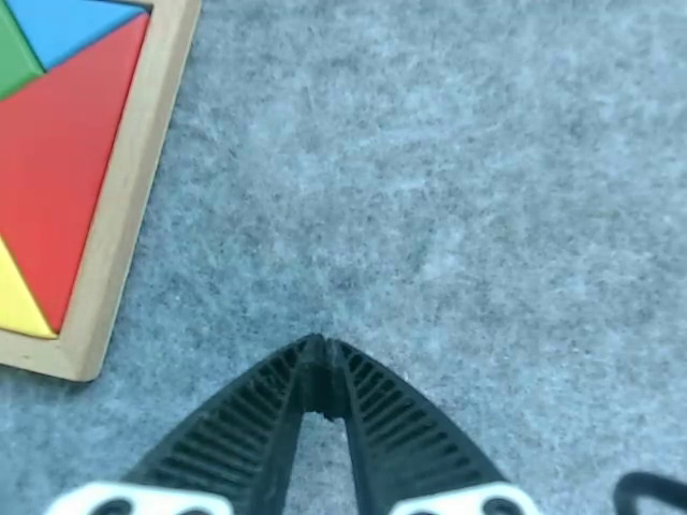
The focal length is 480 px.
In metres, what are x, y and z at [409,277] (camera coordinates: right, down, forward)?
(0.015, 0.005, 0.135)

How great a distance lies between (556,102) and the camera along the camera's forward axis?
0.140 m

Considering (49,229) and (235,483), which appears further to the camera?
(49,229)

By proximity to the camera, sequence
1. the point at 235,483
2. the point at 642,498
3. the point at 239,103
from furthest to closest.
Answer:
the point at 239,103, the point at 642,498, the point at 235,483

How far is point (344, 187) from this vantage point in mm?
140

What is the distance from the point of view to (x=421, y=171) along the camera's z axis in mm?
139

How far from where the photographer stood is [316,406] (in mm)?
117

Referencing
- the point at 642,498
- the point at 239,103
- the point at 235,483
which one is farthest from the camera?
the point at 239,103

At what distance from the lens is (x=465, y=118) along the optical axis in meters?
0.140

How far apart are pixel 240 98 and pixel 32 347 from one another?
0.090m

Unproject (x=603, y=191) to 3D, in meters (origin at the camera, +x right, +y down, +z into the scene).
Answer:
(0.069, -0.018, 0.135)

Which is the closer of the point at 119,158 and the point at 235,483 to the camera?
the point at 235,483

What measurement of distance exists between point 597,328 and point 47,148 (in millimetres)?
159

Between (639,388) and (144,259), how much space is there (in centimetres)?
14.1

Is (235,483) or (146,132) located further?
(146,132)

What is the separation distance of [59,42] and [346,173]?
0.092 metres

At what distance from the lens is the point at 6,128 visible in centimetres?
13.7

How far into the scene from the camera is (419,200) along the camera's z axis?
0.138m

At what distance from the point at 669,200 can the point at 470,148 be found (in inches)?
2.20

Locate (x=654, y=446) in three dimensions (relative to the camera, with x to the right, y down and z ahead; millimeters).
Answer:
(77, 49, 126)

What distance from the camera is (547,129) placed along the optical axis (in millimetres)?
138

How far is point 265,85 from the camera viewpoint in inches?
5.76

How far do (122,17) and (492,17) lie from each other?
0.357ft
